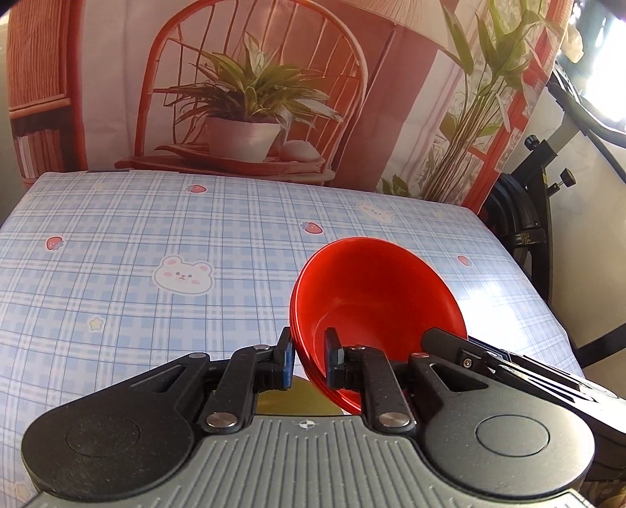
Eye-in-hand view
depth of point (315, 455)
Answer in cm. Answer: 4.9 cm.
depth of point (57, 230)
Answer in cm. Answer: 28.0 cm.
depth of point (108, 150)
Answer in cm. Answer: 44.2 cm.
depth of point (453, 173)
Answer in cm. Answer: 67.5 cm.
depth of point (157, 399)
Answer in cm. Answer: 6.2 cm.
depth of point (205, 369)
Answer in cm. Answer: 8.6 cm.
